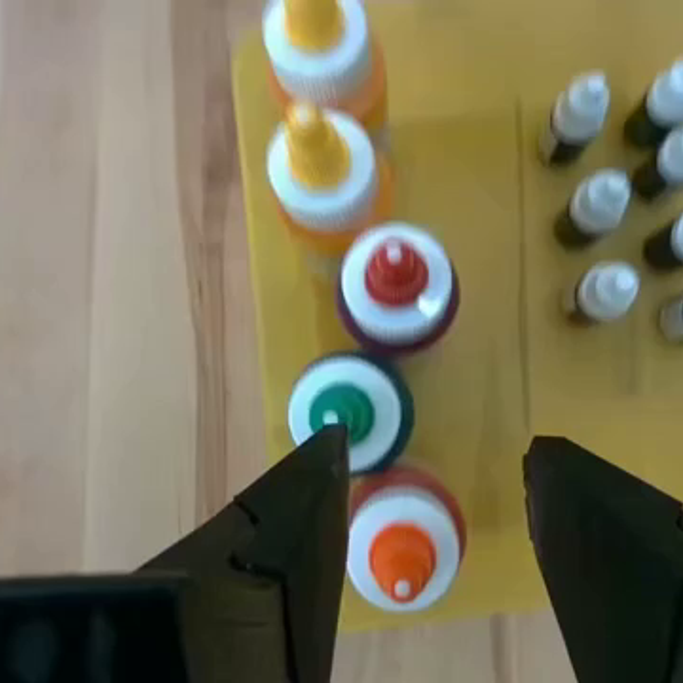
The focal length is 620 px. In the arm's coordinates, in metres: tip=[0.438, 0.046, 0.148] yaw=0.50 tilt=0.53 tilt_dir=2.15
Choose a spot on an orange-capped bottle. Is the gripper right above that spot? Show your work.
Orange-capped bottle: pixel (406, 543)
Going straight down, the gripper lands at: (431, 457)
Gap right in the image ~ -0.007 m
Gap up in the image ~ -0.019 m
Image right, in the arm's axes = (cos(yaw), sin(yaw)) = (cos(0.50), sin(0.50)) = (0.878, 0.479)
Image up, in the arm's axes = (-sin(yaw), cos(yaw)) = (-0.479, 0.878)
Move = gap right * image right + gap up * image up = -0.007 * (0.878, 0.479) + (-0.019) * (-0.479, 0.878) = (0.003, -0.020) m
New position = tip + move = (0.438, 0.046) + (0.003, -0.020) = (0.441, 0.026) m
Length of the move = sqrt(0.003**2 + (-0.020)**2) = 0.02022 m
Lined up (within 0.02 m)? 0.02022 >= 0.02, so no
